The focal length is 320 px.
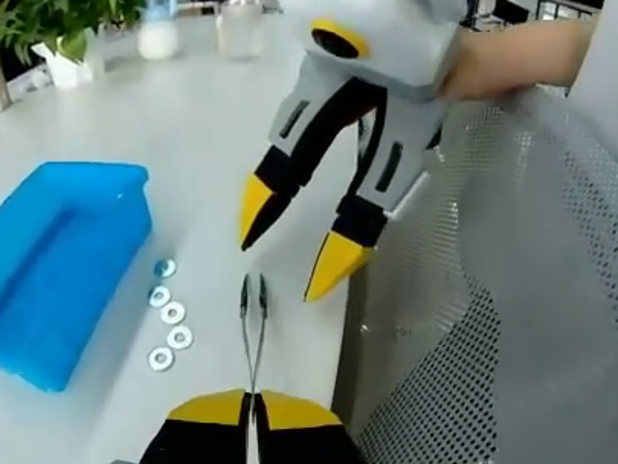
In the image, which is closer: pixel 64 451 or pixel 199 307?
pixel 64 451

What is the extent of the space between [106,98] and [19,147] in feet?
0.605

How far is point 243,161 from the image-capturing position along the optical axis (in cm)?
32.6

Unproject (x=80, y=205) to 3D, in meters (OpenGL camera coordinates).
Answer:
(-0.207, 0.025, -0.239)

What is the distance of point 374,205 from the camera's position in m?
0.165

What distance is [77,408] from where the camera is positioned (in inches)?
5.18

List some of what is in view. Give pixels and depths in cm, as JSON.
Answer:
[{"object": "blue container", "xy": [99, 295], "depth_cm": 17.5}, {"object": "tweezers", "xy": [263, 298], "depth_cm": 21.0}, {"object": "white worktop", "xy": [208, 128], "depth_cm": 37.3}]

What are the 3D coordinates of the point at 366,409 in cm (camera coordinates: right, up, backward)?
(3.7, -10.2, -16.5)

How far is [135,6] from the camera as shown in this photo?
488 mm

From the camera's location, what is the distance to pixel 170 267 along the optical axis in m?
0.217

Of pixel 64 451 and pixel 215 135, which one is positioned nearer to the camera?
pixel 64 451

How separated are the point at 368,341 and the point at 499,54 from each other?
197 mm

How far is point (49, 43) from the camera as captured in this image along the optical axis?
15.38 inches

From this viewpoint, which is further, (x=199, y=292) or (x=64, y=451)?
(x=199, y=292)

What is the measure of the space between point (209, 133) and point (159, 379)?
29.4cm

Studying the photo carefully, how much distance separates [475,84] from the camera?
0.507 feet

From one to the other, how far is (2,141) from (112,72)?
320mm

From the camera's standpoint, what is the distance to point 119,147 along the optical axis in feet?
1.088
